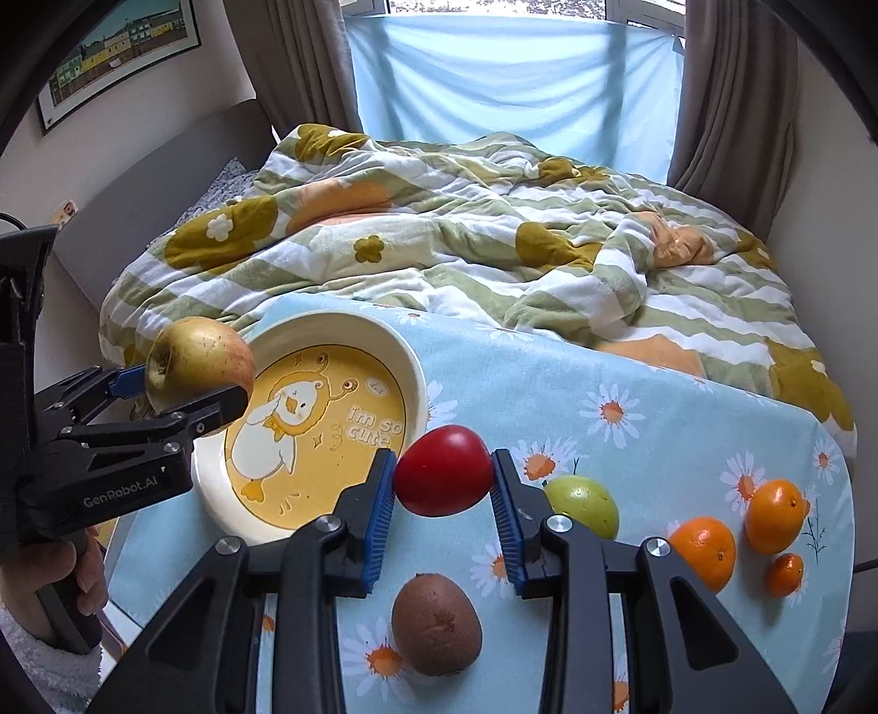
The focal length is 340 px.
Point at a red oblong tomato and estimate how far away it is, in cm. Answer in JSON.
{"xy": [443, 474], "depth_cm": 10.2}
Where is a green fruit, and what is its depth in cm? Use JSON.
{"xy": [583, 499], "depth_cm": 16.0}
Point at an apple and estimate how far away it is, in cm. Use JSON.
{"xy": [196, 355], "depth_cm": 14.0}
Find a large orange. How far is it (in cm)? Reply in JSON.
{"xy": [702, 541], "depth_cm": 13.6}
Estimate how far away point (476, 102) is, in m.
1.02
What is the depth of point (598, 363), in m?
0.27
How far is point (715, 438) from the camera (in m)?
0.21
